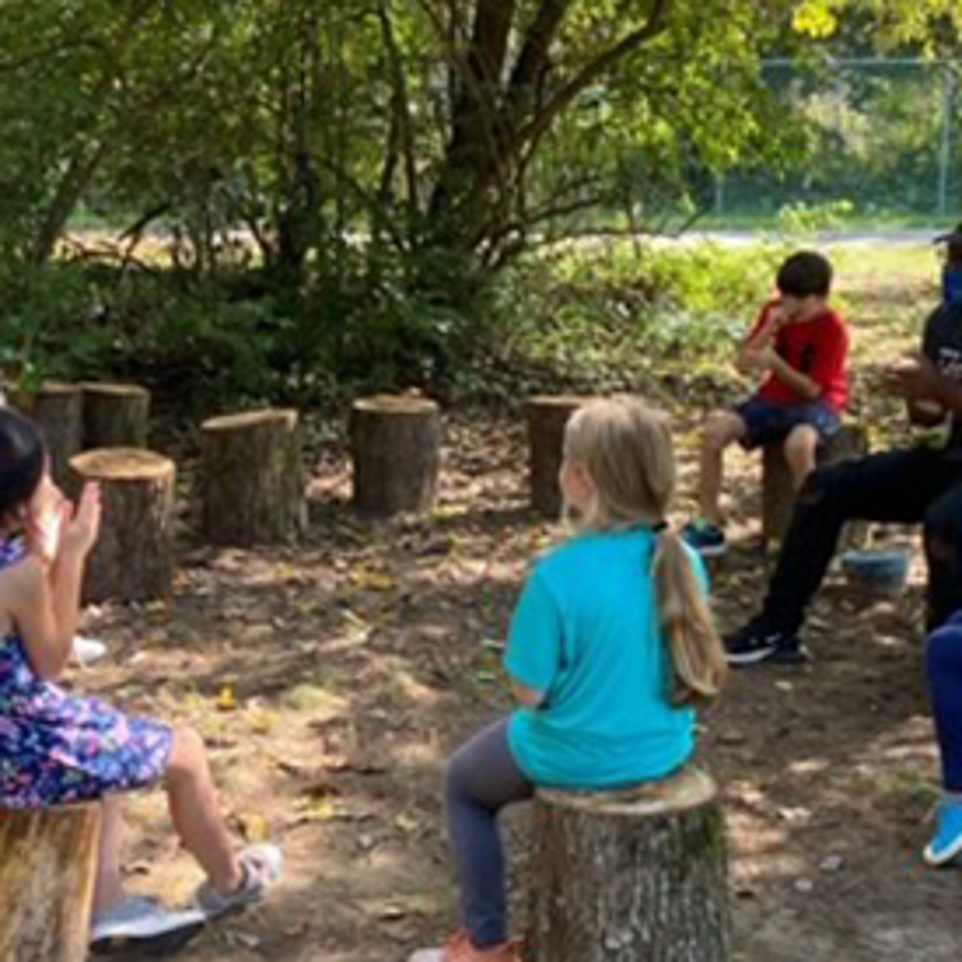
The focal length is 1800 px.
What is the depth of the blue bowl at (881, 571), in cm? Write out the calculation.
Endpoints: (842, 567), (911, 567)
Actual size ≈ 27.3 cm
Size in pixels = 911 - 842 = 69 px
Distance = focal length × actual size / size in pixels = 1800 × 27.3 / 69 = 712.2 cm
